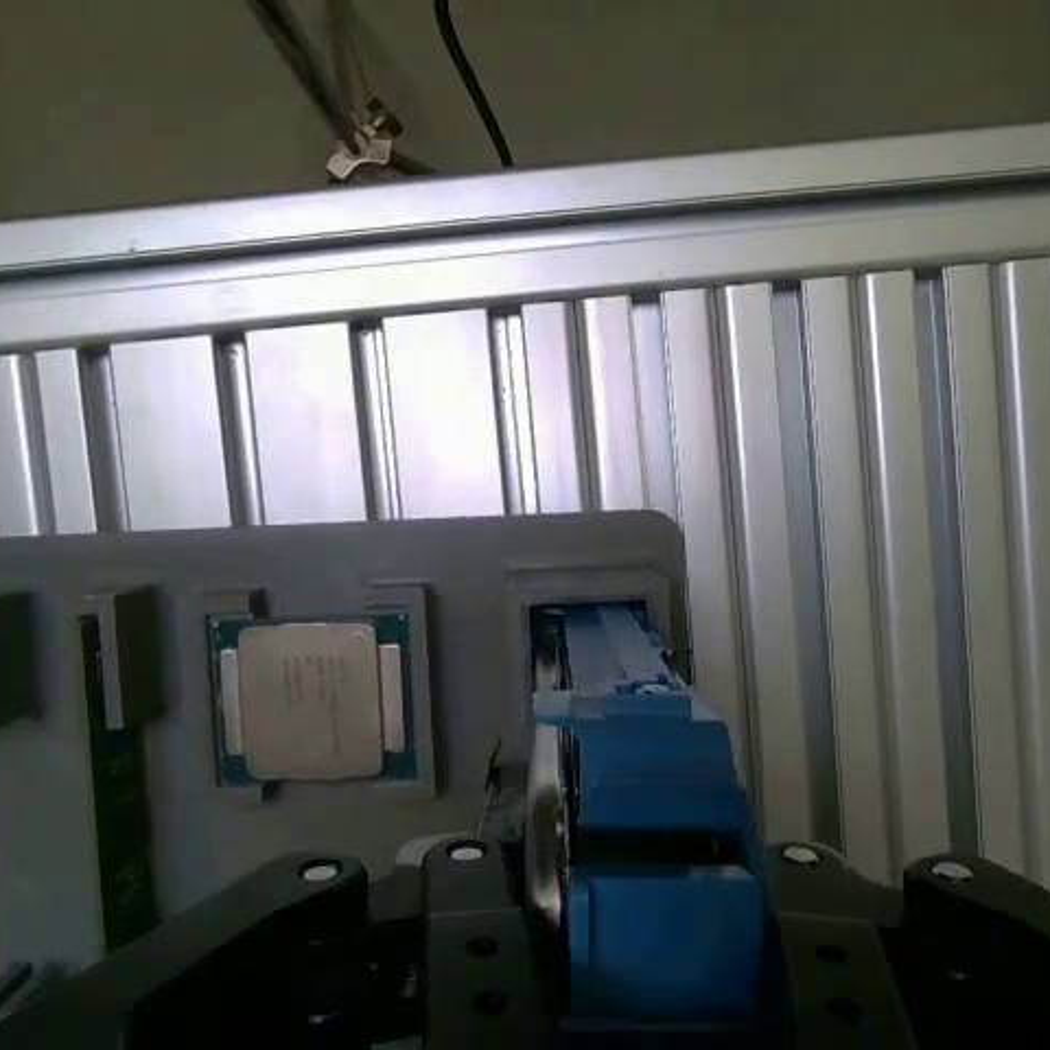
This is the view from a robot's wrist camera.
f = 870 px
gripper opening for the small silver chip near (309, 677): 3.6 cm
